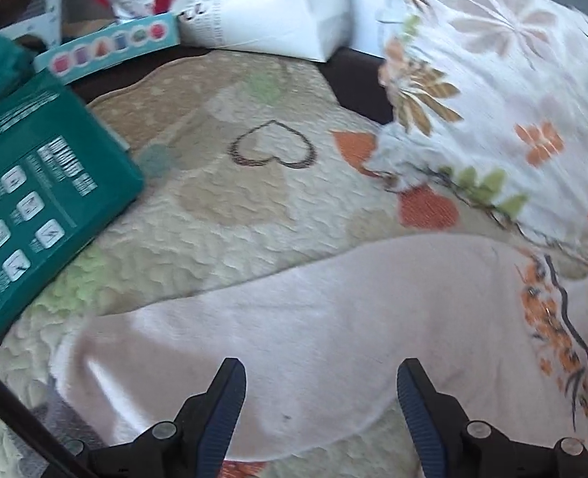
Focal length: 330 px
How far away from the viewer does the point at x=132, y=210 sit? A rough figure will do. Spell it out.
Twenty-seven centimetres.
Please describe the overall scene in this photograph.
A light-coloured garment with floral decoration lies spread out on a quilted, patterned cover. A green object with white markings is at the left, and a white floral fabric item is at the upper right. Two dark gripper fingers extend into view from the bottom edge.
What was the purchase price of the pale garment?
The photo cannot tell this.
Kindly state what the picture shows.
The picture shows a robotic gripper above a pale piece of clothing on a patterned quilted surface, with several other items around it.
